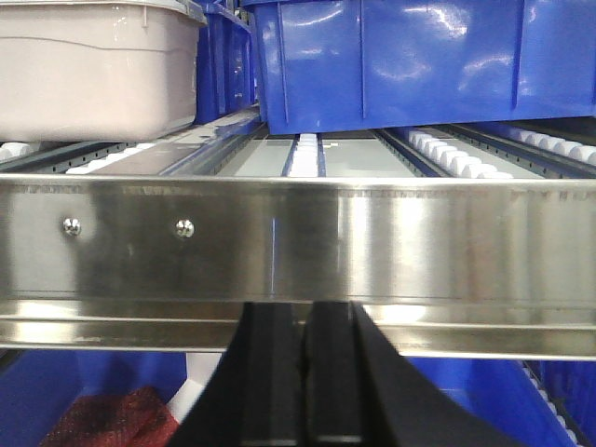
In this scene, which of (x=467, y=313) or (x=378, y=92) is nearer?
(x=467, y=313)

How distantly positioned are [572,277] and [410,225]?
0.278 ft

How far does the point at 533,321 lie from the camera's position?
9.39 inches

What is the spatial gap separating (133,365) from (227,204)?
32.08 inches

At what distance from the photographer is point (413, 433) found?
0.064 meters

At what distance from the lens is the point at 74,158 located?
1.866ft

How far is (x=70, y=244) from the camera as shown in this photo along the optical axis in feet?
0.764

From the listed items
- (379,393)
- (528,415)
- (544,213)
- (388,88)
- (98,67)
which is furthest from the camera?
(528,415)

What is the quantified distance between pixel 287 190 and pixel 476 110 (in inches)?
17.53

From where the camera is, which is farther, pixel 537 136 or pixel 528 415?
pixel 528 415

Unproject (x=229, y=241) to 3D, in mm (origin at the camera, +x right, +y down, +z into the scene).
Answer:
(-34, 17, 229)

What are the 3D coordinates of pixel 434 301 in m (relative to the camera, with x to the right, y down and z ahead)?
(0.069, 0.047, 0.236)

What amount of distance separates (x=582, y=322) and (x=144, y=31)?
436 millimetres

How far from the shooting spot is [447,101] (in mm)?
582

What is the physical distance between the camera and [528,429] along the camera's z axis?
28.62 inches

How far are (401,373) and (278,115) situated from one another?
1.774 feet

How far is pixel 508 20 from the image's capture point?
54.5cm

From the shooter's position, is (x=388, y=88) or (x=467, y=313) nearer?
(x=467, y=313)

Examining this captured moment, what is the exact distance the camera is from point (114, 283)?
0.238 metres

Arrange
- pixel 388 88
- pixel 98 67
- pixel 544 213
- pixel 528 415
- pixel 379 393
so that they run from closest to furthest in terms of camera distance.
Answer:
1. pixel 379 393
2. pixel 544 213
3. pixel 98 67
4. pixel 388 88
5. pixel 528 415

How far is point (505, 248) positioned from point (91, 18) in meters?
0.421

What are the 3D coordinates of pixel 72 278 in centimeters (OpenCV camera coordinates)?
(-11.5, 3.6, 23.8)

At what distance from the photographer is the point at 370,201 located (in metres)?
0.220
